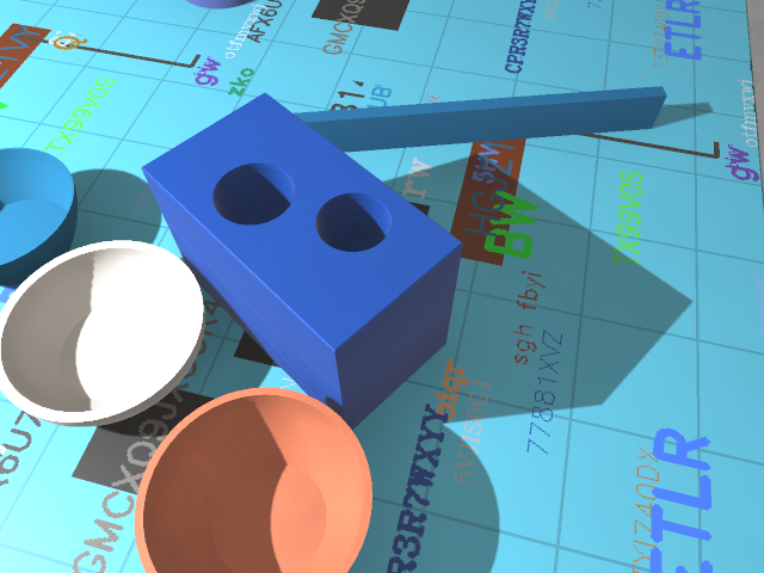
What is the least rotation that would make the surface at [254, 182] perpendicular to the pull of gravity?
90°

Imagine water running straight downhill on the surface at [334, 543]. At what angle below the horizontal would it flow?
57°

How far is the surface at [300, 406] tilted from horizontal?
79°

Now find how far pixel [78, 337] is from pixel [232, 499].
0.112 meters

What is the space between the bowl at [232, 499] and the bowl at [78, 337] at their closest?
0.025 meters

